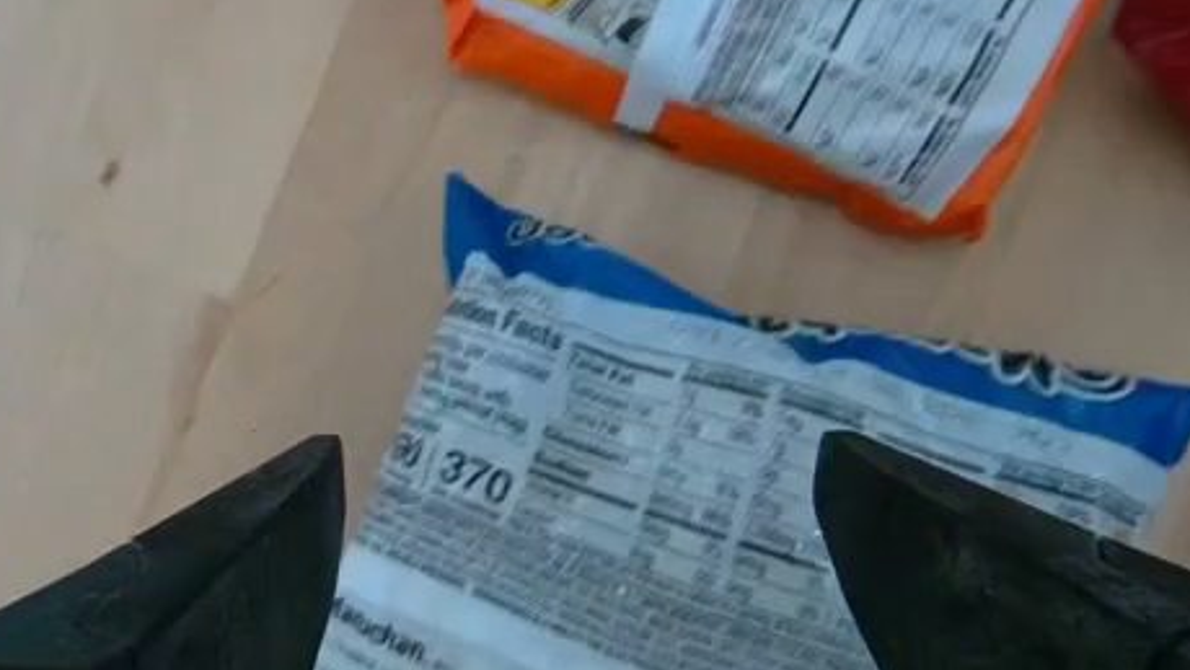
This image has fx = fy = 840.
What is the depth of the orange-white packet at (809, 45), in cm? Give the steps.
Physical size ≈ 10.9 cm
Edges: (448, 45), (1074, 45)
Size in the image = 1074 - 448 = 626 px
Depth = focal length * physical size / size in the image = 840 * 10.9 / 626 = 14.6 cm
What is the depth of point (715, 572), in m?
0.123
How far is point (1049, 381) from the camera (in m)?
0.128
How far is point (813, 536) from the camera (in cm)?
12.2
